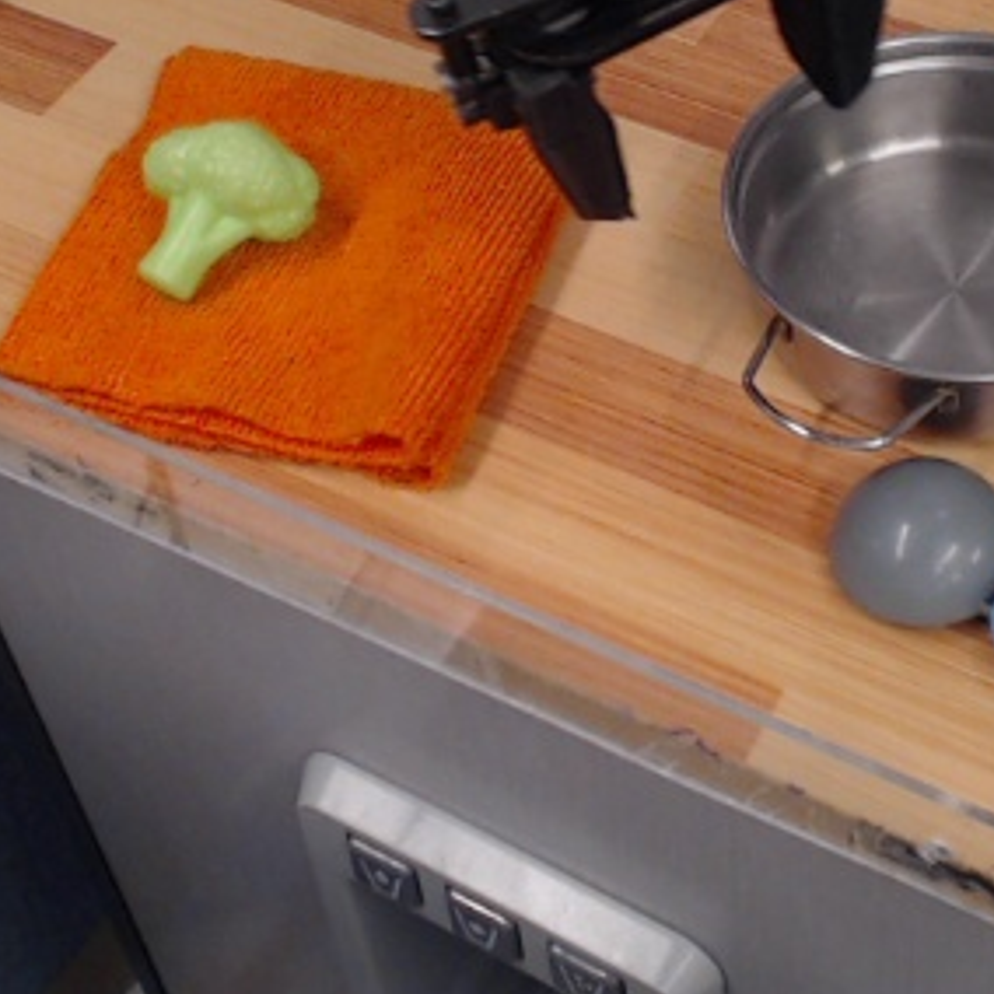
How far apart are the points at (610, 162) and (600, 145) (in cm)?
0.7
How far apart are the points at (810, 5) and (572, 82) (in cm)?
6.2
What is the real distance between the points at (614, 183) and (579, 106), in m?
0.03
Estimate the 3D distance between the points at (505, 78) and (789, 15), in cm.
7.7
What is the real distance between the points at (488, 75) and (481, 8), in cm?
1.8
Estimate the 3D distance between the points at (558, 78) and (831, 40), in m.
0.07
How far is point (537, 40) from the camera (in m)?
0.40
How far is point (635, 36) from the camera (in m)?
0.41
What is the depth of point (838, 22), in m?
0.42
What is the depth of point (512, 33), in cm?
39.4
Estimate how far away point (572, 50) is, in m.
0.40
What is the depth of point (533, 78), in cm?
39.1
